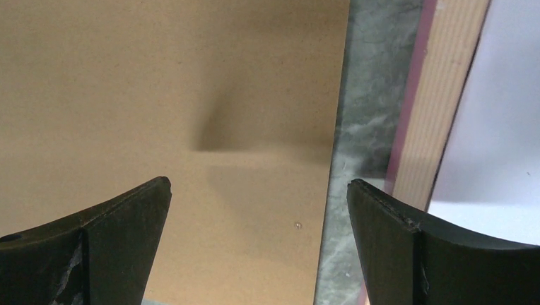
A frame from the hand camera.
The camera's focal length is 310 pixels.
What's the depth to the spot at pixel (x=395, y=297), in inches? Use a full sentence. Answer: The estimated depth of the spot at pixel (x=395, y=297) from the camera is 3.7 inches.
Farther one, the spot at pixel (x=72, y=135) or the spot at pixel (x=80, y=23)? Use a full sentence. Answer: Of the pair the spot at pixel (x=72, y=135) and the spot at pixel (x=80, y=23), the one farther out is the spot at pixel (x=72, y=135).
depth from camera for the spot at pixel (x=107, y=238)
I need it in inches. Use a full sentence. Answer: The range from the camera to the spot at pixel (x=107, y=238) is 3.7 inches.
